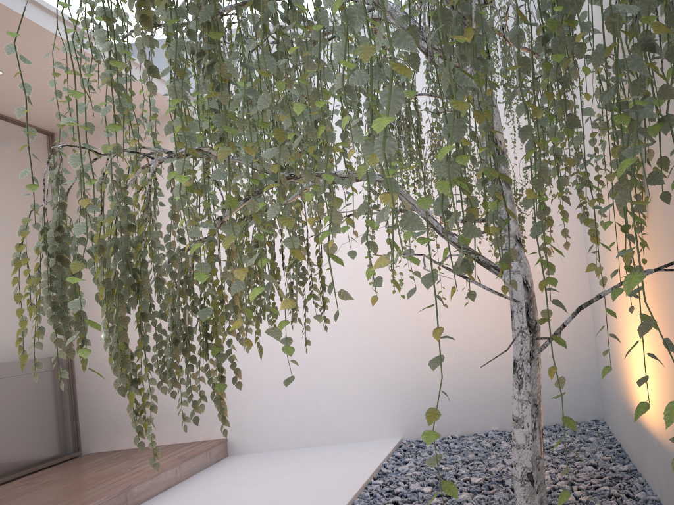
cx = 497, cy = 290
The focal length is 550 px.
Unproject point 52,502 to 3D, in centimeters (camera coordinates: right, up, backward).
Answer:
(-232, -113, -294)

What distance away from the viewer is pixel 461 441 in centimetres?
387

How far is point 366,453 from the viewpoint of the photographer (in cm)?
373

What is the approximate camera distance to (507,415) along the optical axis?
4.04 m

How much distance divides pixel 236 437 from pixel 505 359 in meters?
2.09

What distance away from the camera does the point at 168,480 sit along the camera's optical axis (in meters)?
3.43

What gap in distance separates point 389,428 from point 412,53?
357 centimetres

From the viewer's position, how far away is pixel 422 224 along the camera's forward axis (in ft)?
1.75

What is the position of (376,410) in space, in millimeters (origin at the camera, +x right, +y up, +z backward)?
(-845, -893, -4089)

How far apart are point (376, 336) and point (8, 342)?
2405mm

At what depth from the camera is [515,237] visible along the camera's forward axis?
1674mm

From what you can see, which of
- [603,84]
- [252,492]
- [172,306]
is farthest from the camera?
[252,492]

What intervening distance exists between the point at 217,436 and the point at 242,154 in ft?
8.70

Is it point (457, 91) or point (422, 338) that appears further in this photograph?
point (422, 338)

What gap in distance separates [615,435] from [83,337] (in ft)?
9.59

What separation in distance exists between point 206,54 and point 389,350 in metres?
3.14

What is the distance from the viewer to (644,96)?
3.41ft

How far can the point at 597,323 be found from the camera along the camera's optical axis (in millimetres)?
3777

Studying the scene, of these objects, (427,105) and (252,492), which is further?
(427,105)

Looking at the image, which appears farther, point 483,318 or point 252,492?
point 483,318

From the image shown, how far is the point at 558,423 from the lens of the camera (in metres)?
4.02

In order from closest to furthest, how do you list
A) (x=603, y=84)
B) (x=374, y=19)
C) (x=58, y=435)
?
(x=374, y=19) → (x=603, y=84) → (x=58, y=435)

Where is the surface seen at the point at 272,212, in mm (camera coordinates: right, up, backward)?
(-338, 117, -841)
